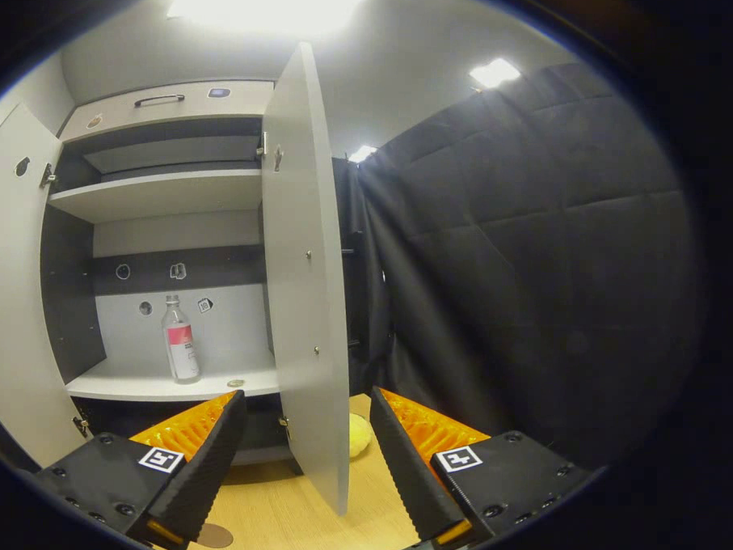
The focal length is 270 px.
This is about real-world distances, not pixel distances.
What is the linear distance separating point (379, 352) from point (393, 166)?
801 mm

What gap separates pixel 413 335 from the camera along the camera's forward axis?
0.83 m

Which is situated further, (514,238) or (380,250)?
(380,250)

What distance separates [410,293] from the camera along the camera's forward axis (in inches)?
33.17

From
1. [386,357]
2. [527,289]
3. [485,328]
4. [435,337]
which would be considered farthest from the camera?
[386,357]

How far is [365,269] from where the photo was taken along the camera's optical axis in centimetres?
101.5

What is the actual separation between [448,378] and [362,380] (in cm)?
39.9

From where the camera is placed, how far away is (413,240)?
0.82 meters

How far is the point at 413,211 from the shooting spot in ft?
2.69

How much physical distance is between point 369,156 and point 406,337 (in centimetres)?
83.1

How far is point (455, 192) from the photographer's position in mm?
672

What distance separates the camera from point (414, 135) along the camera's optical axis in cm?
77.0

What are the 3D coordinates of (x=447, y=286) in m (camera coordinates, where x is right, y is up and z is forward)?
(0.237, -0.036, 0.723)

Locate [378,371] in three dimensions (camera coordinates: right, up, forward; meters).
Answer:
(0.063, -0.435, 0.969)

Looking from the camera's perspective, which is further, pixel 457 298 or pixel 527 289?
pixel 457 298

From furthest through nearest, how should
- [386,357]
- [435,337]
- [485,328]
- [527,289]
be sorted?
[386,357]
[435,337]
[485,328]
[527,289]

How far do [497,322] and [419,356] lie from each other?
32.9 centimetres

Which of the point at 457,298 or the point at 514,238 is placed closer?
the point at 514,238

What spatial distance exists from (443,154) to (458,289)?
0.45m

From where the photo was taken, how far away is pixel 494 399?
1.849 ft

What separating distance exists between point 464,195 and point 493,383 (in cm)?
57.0

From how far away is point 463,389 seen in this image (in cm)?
65.8

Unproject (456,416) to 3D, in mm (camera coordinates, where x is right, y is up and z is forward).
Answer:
(309, -483, 662)
